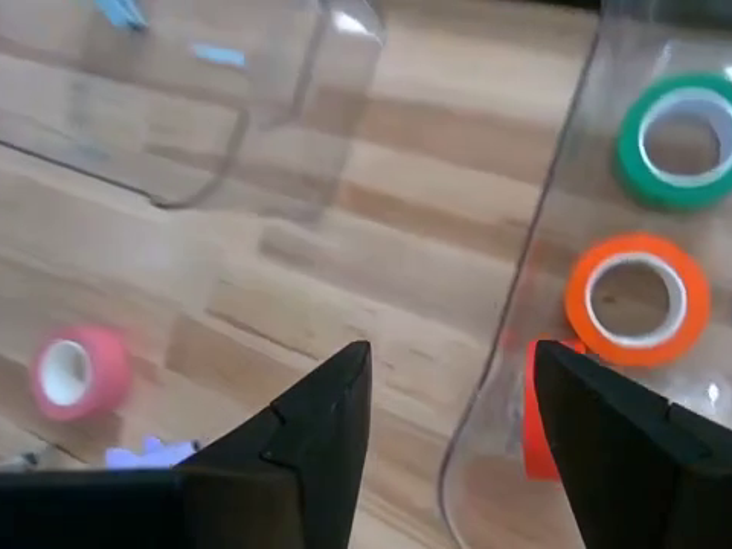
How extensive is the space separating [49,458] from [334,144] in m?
0.313

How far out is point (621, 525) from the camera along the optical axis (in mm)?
68

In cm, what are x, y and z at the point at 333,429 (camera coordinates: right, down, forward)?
(-0.5, 2.3, 7.3)

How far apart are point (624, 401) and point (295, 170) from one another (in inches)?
10.94

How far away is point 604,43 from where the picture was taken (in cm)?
25.4

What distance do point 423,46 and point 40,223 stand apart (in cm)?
32.1

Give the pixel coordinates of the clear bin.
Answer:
[586,138]

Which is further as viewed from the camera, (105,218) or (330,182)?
(105,218)

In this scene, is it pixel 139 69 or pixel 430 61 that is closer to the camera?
pixel 430 61

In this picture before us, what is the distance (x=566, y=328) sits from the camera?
254 millimetres

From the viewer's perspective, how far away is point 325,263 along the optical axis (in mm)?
310

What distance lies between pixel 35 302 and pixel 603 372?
1.417ft

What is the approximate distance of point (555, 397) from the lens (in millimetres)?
90

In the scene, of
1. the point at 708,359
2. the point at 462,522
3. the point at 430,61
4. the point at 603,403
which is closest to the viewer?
the point at 603,403

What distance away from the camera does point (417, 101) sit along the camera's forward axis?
0.293 meters

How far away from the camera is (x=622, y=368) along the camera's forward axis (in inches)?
9.39

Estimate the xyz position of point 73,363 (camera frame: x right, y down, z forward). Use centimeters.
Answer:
(-20.7, 6.4, 37.0)

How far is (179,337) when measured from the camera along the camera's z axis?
348 millimetres
